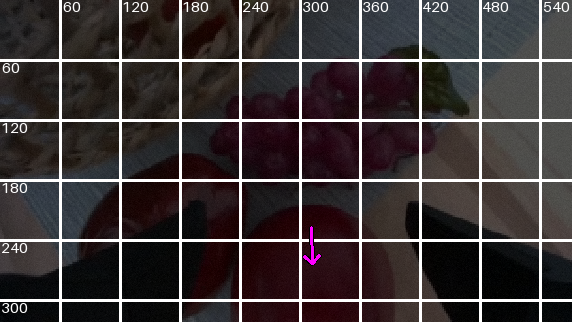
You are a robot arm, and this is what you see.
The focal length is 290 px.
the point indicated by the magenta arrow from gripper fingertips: 2.2 cm
